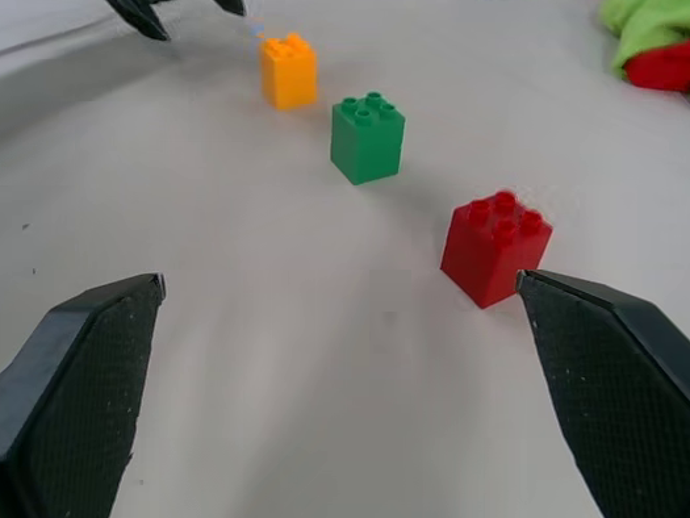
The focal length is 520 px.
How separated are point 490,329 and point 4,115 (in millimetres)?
358

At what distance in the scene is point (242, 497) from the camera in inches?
6.73

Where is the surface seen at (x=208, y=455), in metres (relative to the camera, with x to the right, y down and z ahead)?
(-0.048, 0.069, 0.181)

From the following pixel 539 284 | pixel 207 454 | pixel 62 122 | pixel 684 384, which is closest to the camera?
pixel 684 384

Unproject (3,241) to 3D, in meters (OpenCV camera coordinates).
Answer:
(-0.179, -0.009, 0.260)

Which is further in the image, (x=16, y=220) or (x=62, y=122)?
(x=62, y=122)

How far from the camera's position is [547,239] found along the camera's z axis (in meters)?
0.23

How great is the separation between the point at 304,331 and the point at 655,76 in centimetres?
37.5

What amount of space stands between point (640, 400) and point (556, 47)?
490 mm

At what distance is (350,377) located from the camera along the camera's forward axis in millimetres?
208

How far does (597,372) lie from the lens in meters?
0.08

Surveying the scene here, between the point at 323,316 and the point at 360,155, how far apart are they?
4.24 inches

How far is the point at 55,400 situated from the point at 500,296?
0.21m

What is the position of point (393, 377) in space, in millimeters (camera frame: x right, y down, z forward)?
(19, 47, 208)

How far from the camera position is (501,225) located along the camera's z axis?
227 millimetres

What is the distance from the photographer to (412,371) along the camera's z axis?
21.2 cm

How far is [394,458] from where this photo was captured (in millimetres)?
183

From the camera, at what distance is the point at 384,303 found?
23.9 centimetres

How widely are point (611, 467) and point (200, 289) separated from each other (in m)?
0.20

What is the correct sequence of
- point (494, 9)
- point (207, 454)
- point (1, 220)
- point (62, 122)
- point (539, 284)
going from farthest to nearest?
point (494, 9) > point (62, 122) > point (1, 220) > point (207, 454) > point (539, 284)

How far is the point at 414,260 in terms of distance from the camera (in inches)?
10.25

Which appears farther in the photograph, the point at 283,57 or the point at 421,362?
the point at 283,57

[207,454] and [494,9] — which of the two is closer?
[207,454]
